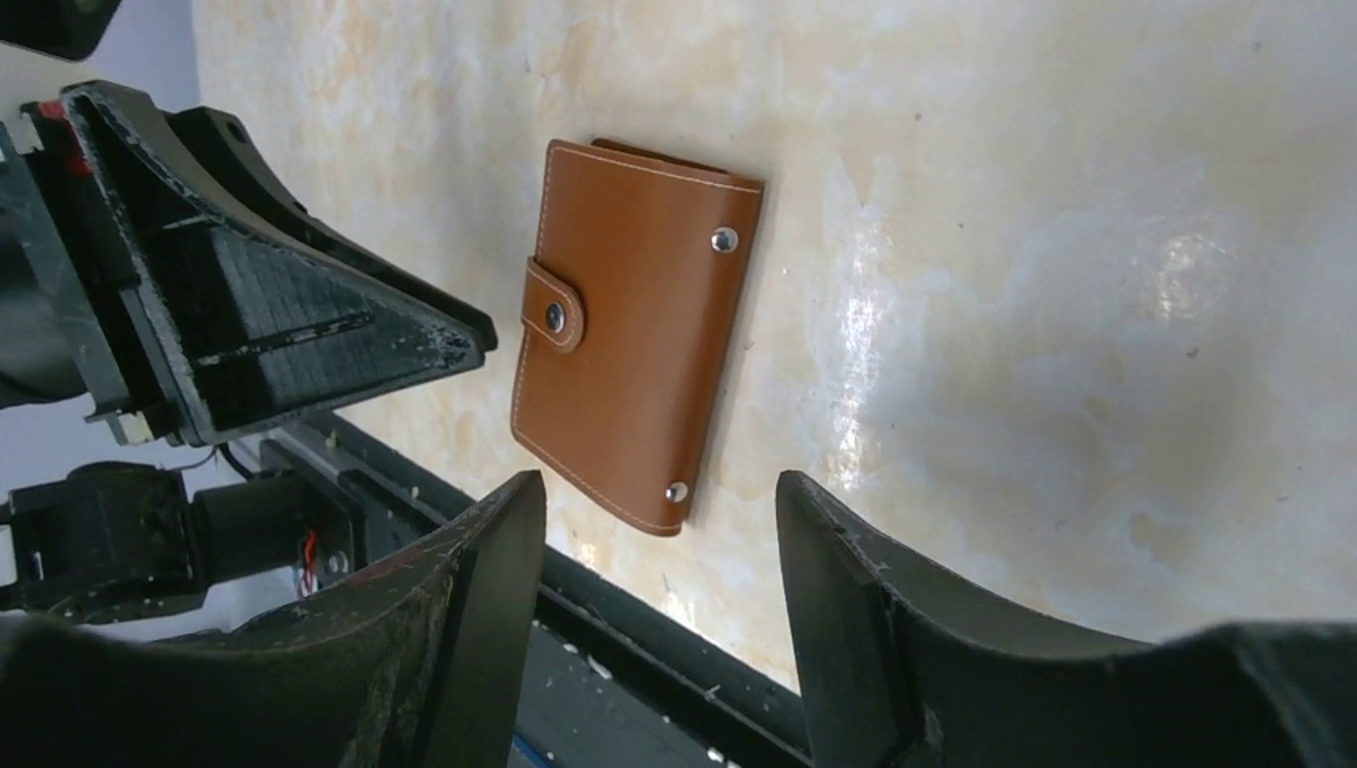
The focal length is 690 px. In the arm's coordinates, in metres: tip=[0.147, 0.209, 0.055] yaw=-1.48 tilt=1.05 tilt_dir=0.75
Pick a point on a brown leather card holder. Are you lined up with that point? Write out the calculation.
Brown leather card holder: pixel (647, 223)
Spot straight below the gripper: (792, 454)
Error right in the picture ≈ -0.039 m
Error up in the picture ≈ 0.061 m
Picture right, in the arm's axes = (cos(yaw), sin(yaw)) = (cos(-1.48), sin(-1.48)) = (0.091, -0.996)
Picture up, in the arm's axes = (-sin(yaw), cos(yaw)) = (0.996, 0.091)
Move = error right · picture right + error up · picture up = -0.039 · (0.091, -0.996) + 0.061 · (0.996, 0.091) = (0.057, 0.044) m
Goal = tip + move = (0.147, 0.209) + (0.057, 0.044) = (0.204, 0.253) m
Length of the move = √(0.057² + 0.044²) = 0.072 m
Lined up (within 0.02 m)? 0.072 ≥ 0.02, so no
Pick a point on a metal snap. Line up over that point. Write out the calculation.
Metal snap: pixel (722, 239)
Spot straight below the gripper: (792, 454)
Error right in the picture ≈ -0.015 m
Error up in the picture ≈ 0.055 m
Picture right, in the arm's axes = (cos(yaw), sin(yaw)) = (cos(-1.48), sin(-1.48)) = (0.091, -0.996)
Picture up, in the arm's axes = (-sin(yaw), cos(yaw)) = (0.996, 0.091)
Move = error right · picture right + error up · picture up = -0.015 · (0.091, -0.996) + 0.055 · (0.996, 0.091) = (0.053, 0.020) m
Goal = tip + move = (0.147, 0.209) + (0.053, 0.020) = (0.200, 0.229) m
Length of the move = √(0.053² + 0.020²) = 0.057 m
Lined up before the move (within 0.02 m)? 0.057 ≥ 0.02, so no
